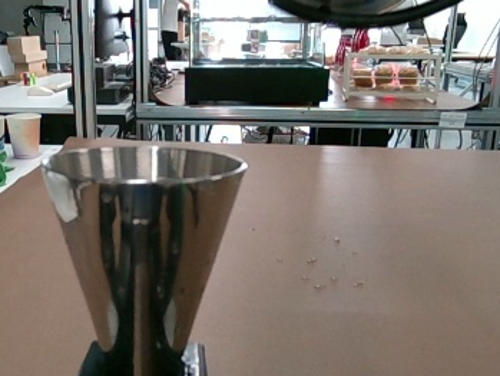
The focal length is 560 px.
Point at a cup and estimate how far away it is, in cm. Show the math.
Location: (22, 124)
Endpoints: (24, 114), (24, 157)
Apparent size = 157 − 114 = 43 px
Physical size ≈ 9.0 cm
Distance from the camera = focal length × physical size / apparent size = 560 × 9.0 / 43 = 117.2 cm
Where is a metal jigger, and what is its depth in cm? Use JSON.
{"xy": [142, 210], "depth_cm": 10.6}
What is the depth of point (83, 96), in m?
1.267
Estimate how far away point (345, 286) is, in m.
0.582
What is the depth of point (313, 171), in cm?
103.4
